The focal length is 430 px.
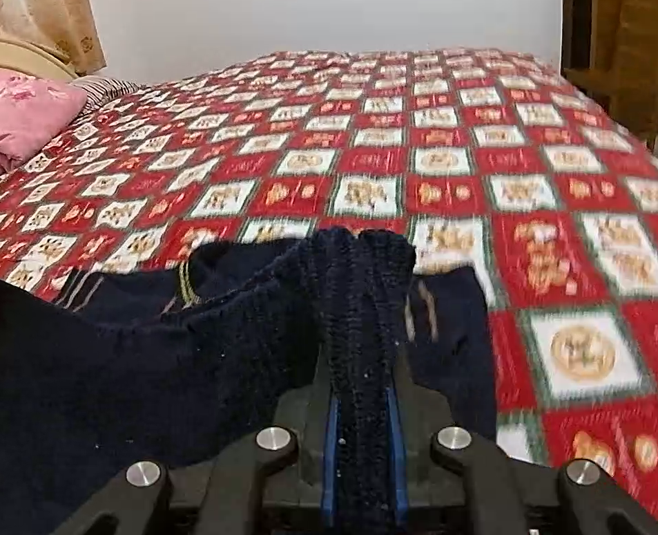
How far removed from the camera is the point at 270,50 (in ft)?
6.47

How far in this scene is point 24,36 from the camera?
125.3cm

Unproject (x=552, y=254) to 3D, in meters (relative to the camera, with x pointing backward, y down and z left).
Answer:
(-0.365, -0.010, -0.212)

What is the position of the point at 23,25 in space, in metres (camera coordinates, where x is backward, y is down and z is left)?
(-1.240, -0.998, 1.336)

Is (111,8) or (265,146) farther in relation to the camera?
(111,8)

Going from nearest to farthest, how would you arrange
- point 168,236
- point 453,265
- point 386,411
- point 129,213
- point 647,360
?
point 386,411
point 647,360
point 453,265
point 168,236
point 129,213

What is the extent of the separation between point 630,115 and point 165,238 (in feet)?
7.00

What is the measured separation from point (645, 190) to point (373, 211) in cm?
35.9

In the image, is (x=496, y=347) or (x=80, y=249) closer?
(x=496, y=347)

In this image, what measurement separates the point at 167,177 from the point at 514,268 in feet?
1.82

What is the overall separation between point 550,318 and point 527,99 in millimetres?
578

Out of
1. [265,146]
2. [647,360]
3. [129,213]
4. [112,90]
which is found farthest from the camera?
[112,90]

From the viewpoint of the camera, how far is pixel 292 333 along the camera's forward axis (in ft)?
0.43

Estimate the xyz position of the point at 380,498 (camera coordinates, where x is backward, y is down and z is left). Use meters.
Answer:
(-0.081, 0.050, -0.010)

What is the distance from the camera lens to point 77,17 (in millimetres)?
1484

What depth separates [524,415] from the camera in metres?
0.25

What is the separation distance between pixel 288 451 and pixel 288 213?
0.43 metres

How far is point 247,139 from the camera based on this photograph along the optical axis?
28.22 inches

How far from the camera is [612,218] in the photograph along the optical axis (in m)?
0.39

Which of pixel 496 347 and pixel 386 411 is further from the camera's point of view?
pixel 496 347

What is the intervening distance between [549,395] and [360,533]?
226 mm

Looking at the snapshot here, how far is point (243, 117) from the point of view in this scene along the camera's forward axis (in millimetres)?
859

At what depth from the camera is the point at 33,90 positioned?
106.4 centimetres
